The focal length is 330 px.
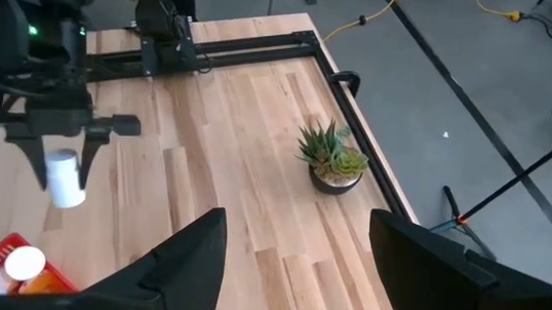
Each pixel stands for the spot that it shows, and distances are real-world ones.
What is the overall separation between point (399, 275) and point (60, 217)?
2.113ft

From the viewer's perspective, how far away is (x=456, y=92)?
7.019ft

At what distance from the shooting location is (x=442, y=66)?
2.28 m

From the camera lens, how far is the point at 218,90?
78.3cm

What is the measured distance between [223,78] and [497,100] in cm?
203.6

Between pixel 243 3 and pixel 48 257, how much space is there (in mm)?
2312

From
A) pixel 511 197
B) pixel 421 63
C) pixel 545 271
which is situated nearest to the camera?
pixel 545 271

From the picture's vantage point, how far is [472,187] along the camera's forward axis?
1.74 metres

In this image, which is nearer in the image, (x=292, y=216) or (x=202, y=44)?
(x=292, y=216)

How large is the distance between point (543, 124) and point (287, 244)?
221.0 centimetres

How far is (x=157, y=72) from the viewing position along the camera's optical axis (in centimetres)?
77.8

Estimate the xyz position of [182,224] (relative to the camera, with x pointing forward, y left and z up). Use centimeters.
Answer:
(59.1, 16.8, -12.4)

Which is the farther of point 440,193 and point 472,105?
point 472,105

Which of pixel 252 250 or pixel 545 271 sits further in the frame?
pixel 545 271

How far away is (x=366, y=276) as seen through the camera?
1.868 feet

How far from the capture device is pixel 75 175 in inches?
16.63

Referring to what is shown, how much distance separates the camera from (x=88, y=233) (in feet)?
1.85

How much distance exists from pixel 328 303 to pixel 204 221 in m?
0.51

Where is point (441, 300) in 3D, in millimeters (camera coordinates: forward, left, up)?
(69, -35, -30)

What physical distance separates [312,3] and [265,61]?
1948 mm

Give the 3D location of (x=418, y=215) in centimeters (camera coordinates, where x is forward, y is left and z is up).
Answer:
(161.4, -68.6, -29.1)

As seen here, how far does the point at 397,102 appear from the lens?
2.04m

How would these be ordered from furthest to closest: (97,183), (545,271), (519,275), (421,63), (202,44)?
(421,63), (545,271), (202,44), (97,183), (519,275)
